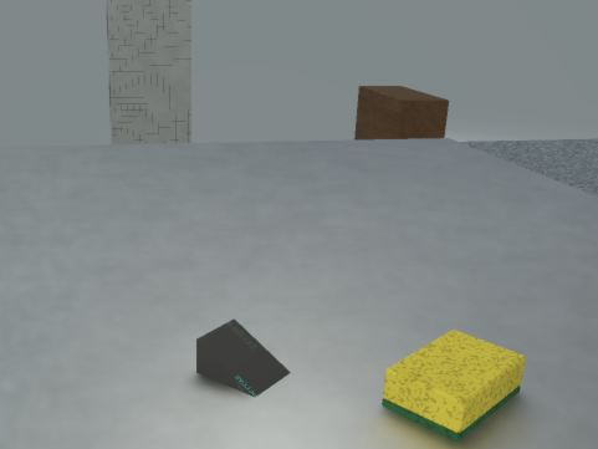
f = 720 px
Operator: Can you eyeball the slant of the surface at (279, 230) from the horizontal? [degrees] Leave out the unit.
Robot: 0
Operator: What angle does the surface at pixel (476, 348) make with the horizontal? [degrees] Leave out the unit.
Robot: 0
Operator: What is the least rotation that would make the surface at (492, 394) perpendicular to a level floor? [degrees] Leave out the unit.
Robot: 0
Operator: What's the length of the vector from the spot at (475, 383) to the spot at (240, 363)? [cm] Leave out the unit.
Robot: 18.4
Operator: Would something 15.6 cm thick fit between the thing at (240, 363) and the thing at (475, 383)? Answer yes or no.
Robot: No.
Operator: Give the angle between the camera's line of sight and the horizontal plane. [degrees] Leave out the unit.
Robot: 18
